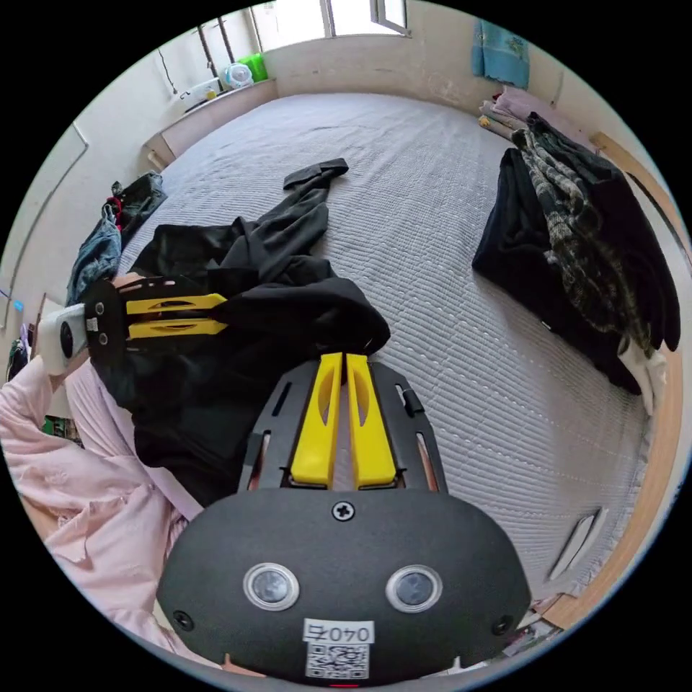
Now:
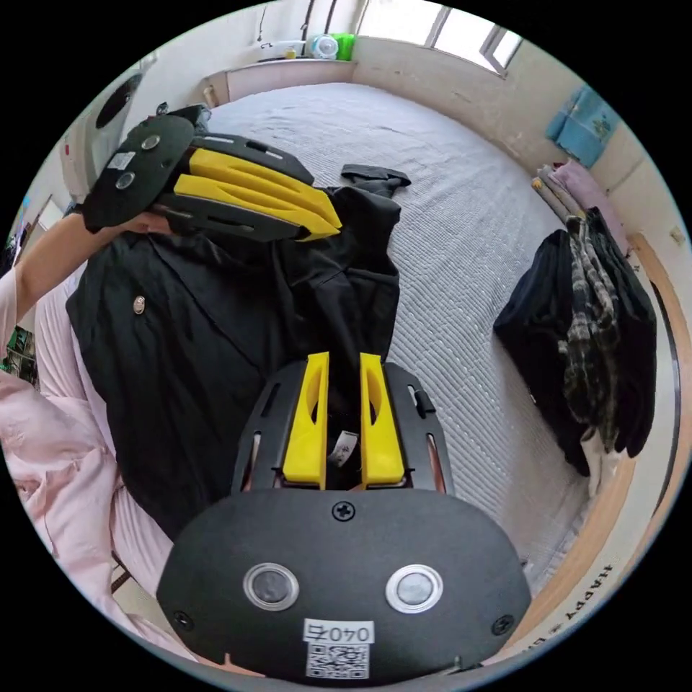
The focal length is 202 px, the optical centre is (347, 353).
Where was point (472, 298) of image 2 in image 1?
[439, 247]
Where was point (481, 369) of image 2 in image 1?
[471, 311]
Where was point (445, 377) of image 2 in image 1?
[431, 330]
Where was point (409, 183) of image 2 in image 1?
[346, 169]
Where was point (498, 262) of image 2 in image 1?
[460, 205]
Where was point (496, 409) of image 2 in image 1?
[504, 347]
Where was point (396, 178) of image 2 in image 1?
[329, 169]
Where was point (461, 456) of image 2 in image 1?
[478, 407]
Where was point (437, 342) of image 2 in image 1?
[412, 299]
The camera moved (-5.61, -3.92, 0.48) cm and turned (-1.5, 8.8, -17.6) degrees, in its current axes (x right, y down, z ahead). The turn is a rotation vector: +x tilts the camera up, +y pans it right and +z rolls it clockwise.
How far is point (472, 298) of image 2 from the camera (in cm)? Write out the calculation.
In image 1: (439, 247)
Lens distortion: too large to triangulate
Depth: about 28.2 cm
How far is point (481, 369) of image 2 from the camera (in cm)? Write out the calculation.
In image 1: (471, 311)
Lens distortion: too large to triangulate
Depth: about 25.9 cm
